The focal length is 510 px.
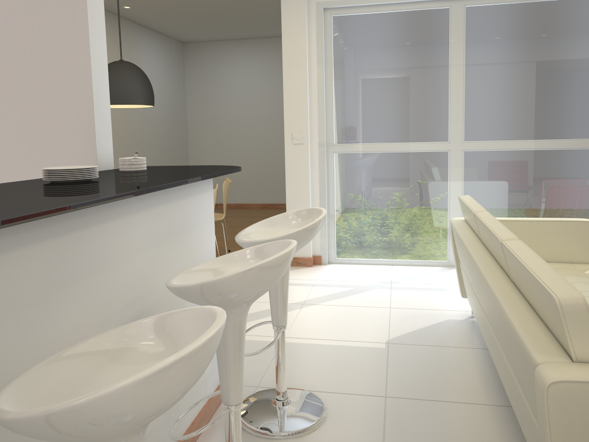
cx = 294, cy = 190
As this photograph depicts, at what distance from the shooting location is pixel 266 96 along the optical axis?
31.3 feet

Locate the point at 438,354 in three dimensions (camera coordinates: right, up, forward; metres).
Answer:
(0.90, -1.01, 3.17)

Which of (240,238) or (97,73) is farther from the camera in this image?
(97,73)

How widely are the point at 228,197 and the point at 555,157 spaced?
6283 millimetres

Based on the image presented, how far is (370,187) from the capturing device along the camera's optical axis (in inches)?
209

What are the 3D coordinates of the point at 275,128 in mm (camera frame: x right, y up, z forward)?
(-362, 1169, 9563)

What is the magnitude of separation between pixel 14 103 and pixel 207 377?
1.76 metres

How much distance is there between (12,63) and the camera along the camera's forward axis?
8.85ft

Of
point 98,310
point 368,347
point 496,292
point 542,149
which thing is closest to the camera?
point 98,310

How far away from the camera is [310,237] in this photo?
7.63 feet

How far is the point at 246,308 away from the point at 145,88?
12.4 ft

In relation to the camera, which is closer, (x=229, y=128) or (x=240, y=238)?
(x=240, y=238)

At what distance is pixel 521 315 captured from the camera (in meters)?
1.74

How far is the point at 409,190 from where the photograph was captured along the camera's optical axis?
523cm

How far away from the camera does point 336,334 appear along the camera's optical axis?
353 centimetres

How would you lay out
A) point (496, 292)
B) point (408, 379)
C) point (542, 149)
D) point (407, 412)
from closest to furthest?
point (496, 292) < point (407, 412) < point (408, 379) < point (542, 149)

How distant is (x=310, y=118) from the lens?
5.28 metres

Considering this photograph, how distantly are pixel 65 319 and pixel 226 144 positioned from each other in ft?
27.8

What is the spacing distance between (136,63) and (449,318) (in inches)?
247

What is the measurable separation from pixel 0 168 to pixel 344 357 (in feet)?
7.44

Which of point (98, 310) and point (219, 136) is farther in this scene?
point (219, 136)

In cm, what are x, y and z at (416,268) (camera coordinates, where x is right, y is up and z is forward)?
(124, -79, 519)

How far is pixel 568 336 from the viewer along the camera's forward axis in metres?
1.38
